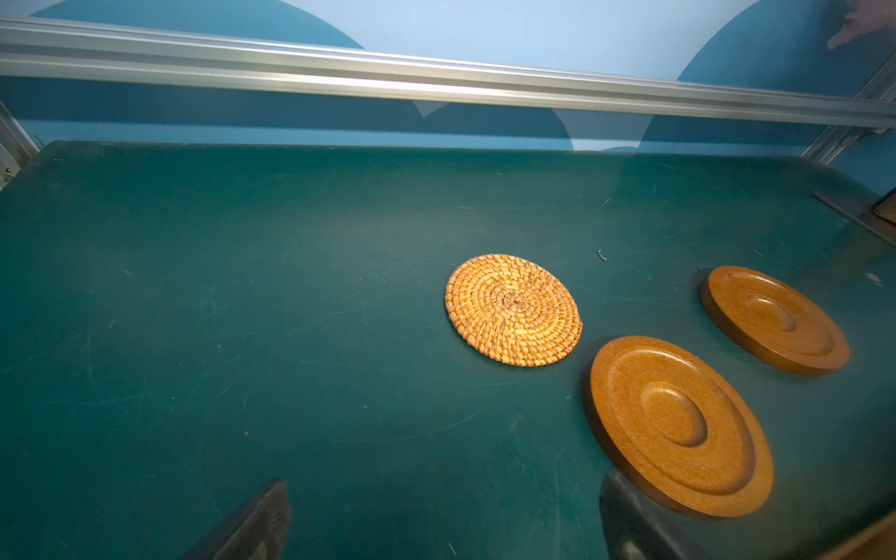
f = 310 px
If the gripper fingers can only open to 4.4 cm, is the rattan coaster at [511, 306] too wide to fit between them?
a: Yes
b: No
a
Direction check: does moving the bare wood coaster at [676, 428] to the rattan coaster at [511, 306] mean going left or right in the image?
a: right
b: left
b
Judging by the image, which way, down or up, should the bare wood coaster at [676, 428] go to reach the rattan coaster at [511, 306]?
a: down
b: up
b
